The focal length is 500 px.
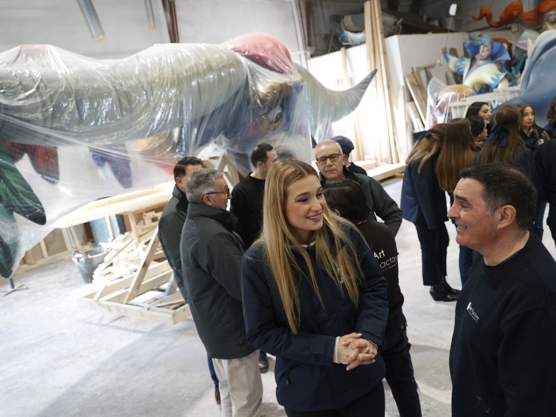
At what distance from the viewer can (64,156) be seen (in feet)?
10.6

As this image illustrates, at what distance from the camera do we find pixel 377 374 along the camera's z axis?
1.77 meters

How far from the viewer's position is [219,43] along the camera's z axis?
9696 mm

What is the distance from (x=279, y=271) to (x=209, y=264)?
0.75m

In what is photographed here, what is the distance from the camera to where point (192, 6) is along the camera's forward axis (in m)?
9.20

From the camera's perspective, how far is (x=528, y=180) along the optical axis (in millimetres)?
1368

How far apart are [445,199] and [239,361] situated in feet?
7.14

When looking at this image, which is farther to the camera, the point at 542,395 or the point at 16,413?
the point at 16,413

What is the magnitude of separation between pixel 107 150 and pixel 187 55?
1041 millimetres

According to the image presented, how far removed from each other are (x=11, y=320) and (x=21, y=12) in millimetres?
4362

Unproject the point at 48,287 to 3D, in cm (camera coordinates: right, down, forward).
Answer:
(-286, 98, 629)

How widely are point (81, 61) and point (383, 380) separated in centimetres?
291

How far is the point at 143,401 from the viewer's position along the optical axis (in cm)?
335

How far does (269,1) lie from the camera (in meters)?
10.6

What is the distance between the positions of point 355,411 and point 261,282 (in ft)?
1.79

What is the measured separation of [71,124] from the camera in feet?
10.5

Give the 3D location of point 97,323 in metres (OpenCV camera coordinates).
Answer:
(-1.74, 1.12, 4.88)

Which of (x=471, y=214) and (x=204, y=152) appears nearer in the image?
(x=471, y=214)

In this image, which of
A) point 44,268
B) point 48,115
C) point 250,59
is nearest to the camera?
point 48,115

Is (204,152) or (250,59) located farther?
(204,152)

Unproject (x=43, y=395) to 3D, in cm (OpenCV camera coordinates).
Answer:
(-168, 134, 360)

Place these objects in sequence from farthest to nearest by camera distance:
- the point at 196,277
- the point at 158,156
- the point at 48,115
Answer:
the point at 158,156, the point at 48,115, the point at 196,277

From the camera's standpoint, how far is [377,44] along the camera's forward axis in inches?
417
